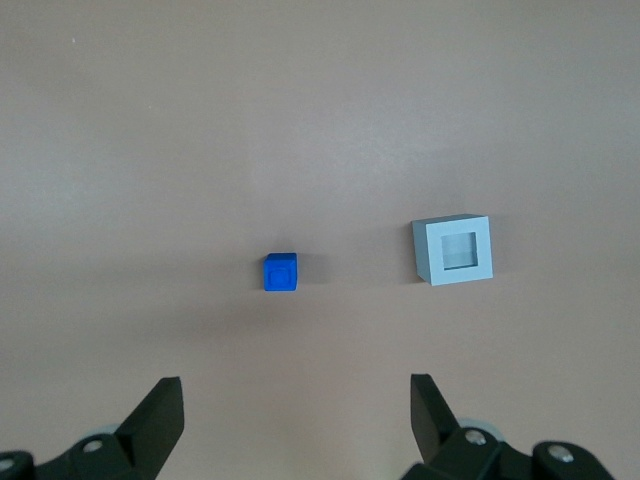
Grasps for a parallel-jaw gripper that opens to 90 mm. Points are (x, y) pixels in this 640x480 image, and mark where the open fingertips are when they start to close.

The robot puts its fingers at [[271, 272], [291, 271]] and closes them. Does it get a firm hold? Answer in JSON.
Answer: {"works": false, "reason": "too_narrow"}

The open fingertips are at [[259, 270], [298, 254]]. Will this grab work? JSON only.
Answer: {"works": true}

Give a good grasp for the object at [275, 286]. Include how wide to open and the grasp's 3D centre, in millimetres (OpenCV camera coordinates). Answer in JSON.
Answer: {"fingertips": [[259, 272], [303, 272]], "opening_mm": 66, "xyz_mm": [-65, 48, 584]}

